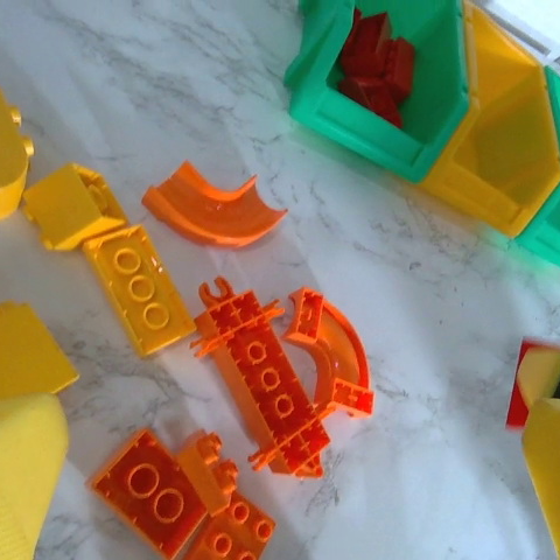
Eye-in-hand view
What side-to-side motion aligns the claw with the small yellow block at (9,356)? Use cm. Use signs: + is left. +11.2
how far is the orange curved lego at (207,215) away from the gripper tips
Use cm. 18.9
Along the line the hand is pointing, how far ahead of the fingertips does the small yellow block at (9,356) lie? Use cm. 6.9
